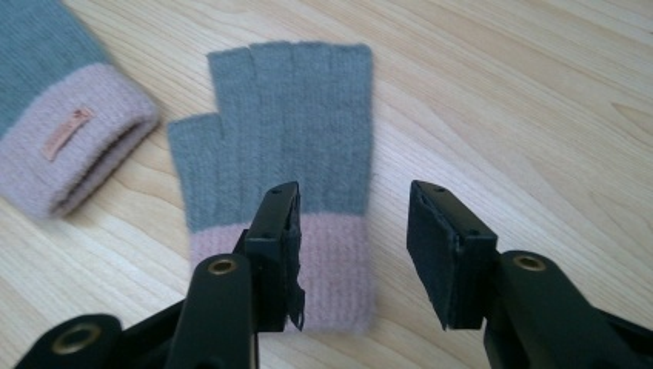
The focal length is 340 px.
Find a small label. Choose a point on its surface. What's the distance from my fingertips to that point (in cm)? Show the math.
Where the fingertips would meet: pixel (352, 203), depth ≈ 11.2 cm
Small label: pixel (82, 114), depth ≈ 17.1 cm
Forward = object depth − fingertip depth = 17.1 − 11.2 = 5.9 cm
Right of the fingertips ≈ -13.4 cm
Down from the fingertips ≈ -4.2 cm
Straight-line distance = √(forward² + right² + down²) = √(5.9² + (-13.4)² + (-4.2)²) = 15.2 cm
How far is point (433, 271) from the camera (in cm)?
8.4
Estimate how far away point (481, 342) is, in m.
0.15
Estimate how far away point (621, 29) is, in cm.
19.6
